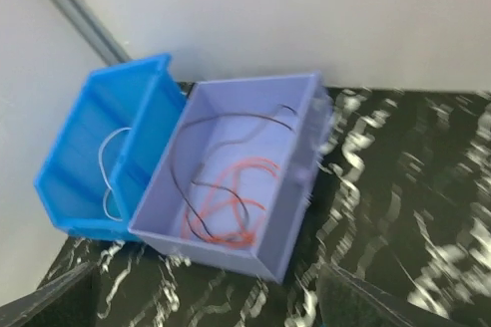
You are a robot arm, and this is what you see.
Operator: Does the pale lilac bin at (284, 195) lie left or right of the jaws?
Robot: right
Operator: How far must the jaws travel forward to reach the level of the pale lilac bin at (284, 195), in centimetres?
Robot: 19.2 centimetres
